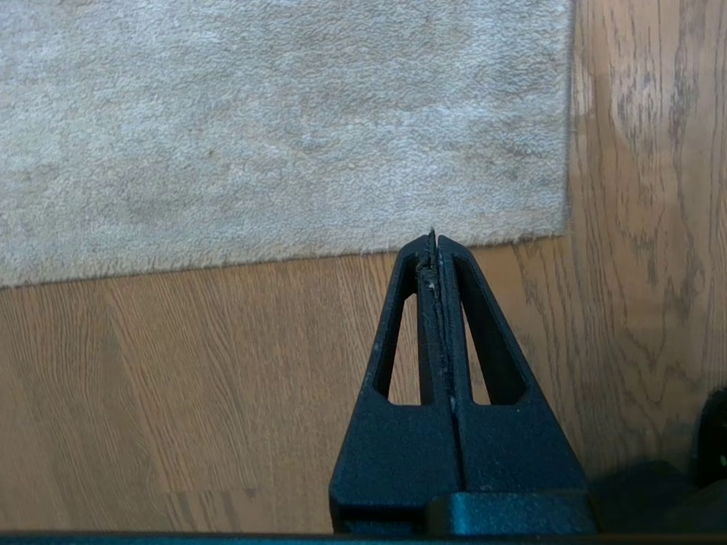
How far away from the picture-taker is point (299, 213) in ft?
1.622

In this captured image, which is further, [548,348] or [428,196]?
[548,348]

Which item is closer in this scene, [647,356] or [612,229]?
[612,229]

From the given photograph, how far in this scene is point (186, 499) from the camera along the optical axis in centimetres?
62.1

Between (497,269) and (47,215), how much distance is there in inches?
18.72

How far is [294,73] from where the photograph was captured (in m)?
0.461

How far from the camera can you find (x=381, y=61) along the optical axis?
0.450 metres

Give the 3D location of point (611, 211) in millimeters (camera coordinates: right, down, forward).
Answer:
(249, -61, 475)

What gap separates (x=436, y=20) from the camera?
436 millimetres

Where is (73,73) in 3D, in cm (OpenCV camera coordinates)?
(-27.8, -19.1, 48.1)

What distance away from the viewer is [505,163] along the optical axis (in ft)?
1.493

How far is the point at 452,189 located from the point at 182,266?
0.959ft

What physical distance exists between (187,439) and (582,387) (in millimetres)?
469

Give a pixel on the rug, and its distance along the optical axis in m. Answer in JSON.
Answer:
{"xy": [231, 129], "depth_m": 0.479}

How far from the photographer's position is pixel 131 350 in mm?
568

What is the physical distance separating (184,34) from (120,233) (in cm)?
21.0

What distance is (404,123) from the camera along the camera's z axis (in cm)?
46.0
